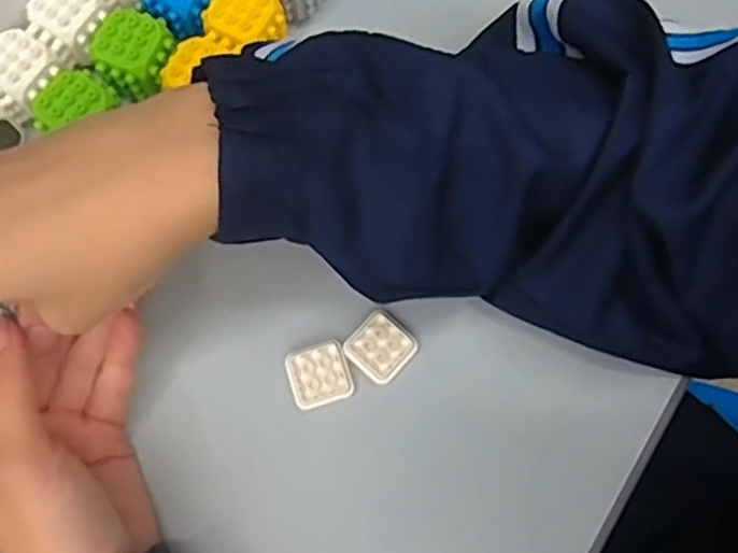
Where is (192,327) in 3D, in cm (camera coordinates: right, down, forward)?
(-8.4, 2.4, 33.8)

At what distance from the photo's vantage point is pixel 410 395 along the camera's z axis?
1.093 feet

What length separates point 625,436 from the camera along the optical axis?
1.076 ft

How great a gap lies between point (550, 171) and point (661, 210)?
4.6cm

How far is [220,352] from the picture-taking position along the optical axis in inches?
13.27

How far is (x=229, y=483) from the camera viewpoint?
0.322 meters

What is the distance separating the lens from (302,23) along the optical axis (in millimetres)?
380

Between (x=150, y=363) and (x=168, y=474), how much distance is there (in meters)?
0.052

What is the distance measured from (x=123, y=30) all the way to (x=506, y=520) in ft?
0.964

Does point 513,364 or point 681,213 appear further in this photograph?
point 513,364

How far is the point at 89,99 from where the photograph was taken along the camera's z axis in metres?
0.335

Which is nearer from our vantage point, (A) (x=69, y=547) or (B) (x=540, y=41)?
(A) (x=69, y=547)

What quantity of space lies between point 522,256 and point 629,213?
48 mm

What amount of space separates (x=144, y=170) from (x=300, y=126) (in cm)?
5.1

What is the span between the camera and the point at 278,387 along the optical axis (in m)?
0.334

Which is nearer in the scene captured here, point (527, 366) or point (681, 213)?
point (681, 213)

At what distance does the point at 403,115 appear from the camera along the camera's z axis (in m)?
0.237

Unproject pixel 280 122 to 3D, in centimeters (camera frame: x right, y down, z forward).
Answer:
(-2.8, -4.8, 22.2)

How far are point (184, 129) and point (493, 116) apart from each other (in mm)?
106

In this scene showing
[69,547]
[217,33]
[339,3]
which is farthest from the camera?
[339,3]

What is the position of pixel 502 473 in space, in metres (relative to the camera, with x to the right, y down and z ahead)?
(0.062, 0.091, 0.328)

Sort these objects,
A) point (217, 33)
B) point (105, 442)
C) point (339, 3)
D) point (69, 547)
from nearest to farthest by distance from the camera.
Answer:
point (69, 547)
point (105, 442)
point (217, 33)
point (339, 3)

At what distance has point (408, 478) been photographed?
1.069 ft
